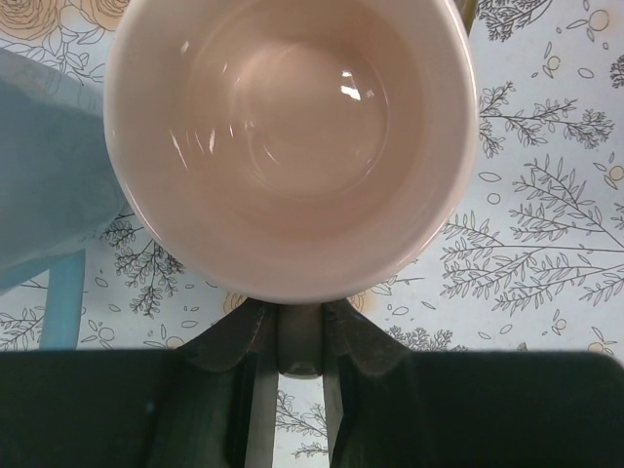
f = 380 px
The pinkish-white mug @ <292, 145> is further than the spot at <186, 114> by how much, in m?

0.027 m

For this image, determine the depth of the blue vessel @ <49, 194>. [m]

0.104 m

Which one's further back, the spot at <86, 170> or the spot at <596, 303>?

the spot at <596, 303>

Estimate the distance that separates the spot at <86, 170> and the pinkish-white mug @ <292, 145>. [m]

0.069 m

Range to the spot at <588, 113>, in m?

0.181 m

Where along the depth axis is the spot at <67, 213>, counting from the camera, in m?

0.116 m

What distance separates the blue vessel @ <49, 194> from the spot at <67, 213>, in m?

0.013 m

